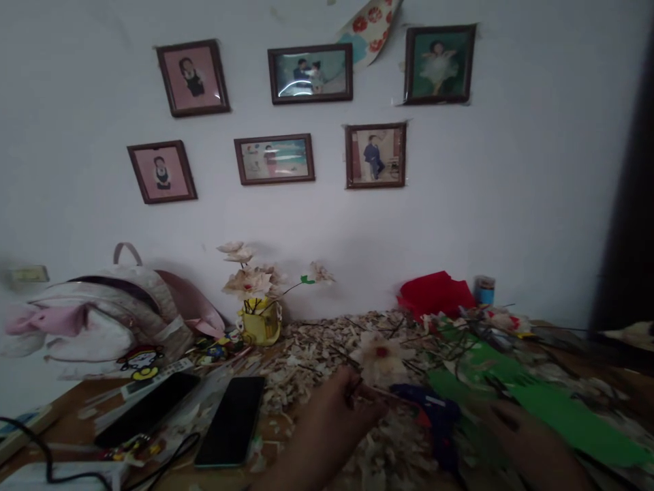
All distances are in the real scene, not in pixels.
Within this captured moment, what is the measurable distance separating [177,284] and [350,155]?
2.306 ft

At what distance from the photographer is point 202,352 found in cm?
51.8

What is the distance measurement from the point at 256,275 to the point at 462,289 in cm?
60.0

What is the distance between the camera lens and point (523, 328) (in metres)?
0.471

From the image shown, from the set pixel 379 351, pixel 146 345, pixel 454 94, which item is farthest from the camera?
pixel 454 94

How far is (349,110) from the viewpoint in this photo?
0.540 metres

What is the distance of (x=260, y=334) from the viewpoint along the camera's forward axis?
0.554m

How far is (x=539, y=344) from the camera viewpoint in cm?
57.1

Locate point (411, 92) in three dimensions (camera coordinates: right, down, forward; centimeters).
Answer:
(20.4, -49.6, 52.7)

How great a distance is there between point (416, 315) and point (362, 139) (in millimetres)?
608

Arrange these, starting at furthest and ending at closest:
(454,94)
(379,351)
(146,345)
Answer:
(454,94), (146,345), (379,351)

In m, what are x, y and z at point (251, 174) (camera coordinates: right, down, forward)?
(-0.205, -0.256, 0.560)

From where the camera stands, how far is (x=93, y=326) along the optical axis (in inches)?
14.40

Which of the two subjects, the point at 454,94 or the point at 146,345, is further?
the point at 454,94

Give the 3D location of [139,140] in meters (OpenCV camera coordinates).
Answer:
(-0.506, -0.376, 0.534)

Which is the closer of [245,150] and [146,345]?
[146,345]

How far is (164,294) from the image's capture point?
50.2 centimetres

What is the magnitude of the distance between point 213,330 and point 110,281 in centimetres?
31.2

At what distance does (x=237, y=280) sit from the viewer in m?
0.370

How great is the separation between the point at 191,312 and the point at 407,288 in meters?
0.672

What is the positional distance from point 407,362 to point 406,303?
6.53 inches

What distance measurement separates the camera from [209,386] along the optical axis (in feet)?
1.401
